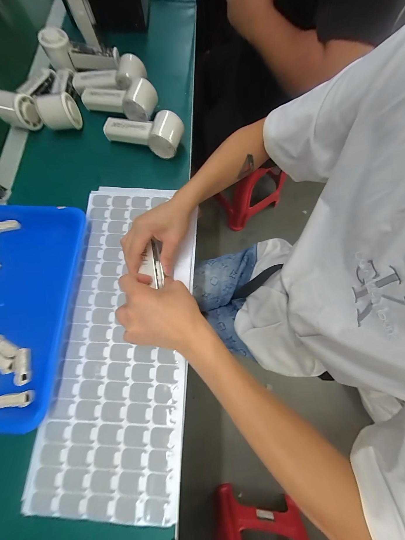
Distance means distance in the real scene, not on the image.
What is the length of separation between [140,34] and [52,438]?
88.1 cm

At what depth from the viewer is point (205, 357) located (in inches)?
8.15

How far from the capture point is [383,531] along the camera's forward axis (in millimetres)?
144

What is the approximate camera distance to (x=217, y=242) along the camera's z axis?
109.9 centimetres

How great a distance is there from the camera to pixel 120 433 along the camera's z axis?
268 millimetres

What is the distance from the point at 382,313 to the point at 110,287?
372 millimetres

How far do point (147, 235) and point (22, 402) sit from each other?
0.988ft

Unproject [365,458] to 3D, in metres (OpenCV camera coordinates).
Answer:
(0.151, 0.175, 0.178)

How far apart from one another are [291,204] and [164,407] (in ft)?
3.857

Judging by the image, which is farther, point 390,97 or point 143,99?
point 143,99

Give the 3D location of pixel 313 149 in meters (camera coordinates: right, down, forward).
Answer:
(0.163, -0.177, 0.281)

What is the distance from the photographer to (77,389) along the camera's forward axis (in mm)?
282

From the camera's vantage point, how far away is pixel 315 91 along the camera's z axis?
0.265m

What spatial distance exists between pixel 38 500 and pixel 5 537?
27.5 centimetres

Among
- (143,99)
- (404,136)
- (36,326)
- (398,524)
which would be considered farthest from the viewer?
(143,99)

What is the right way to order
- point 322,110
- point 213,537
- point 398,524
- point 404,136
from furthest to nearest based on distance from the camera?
point 213,537 > point 322,110 > point 404,136 > point 398,524

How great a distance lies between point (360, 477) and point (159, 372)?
24.0 cm

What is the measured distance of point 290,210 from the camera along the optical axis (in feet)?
3.746

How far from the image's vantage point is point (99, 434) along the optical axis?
0.268 m

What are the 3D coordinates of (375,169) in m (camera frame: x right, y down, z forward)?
(0.197, -0.115, 0.218)

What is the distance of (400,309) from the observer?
0.193m

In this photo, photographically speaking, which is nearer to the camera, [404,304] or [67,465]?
[404,304]

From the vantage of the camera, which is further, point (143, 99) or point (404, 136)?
point (143, 99)
